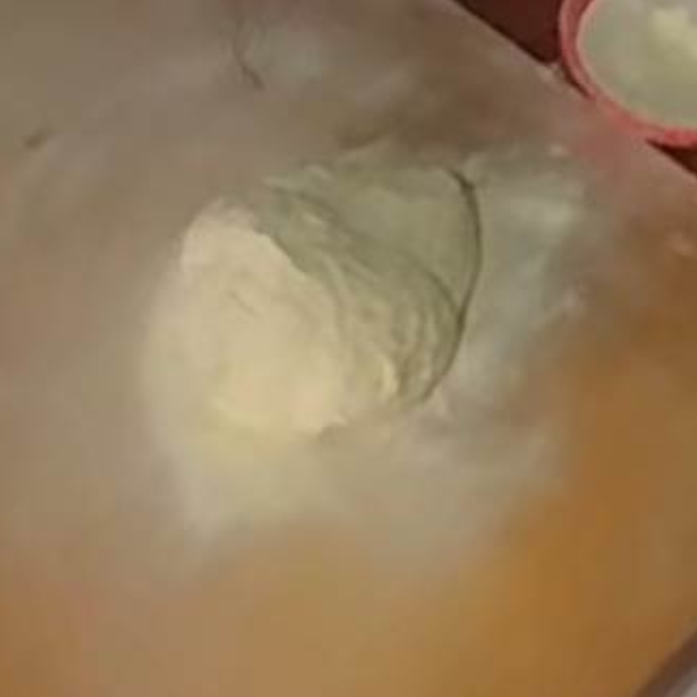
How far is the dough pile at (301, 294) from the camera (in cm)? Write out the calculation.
Opposite edges: (165, 292), (475, 290)
Actual span ~ 16.6 cm
Apparent span = sqrt((475 - 165)**2 + (292 - 290)**2) = 310 px
Focal length ~ 1640 px
Distance from the camera = focal length * actual span / apparent span = 1640 * 16.6 / 310 = 87.8 cm
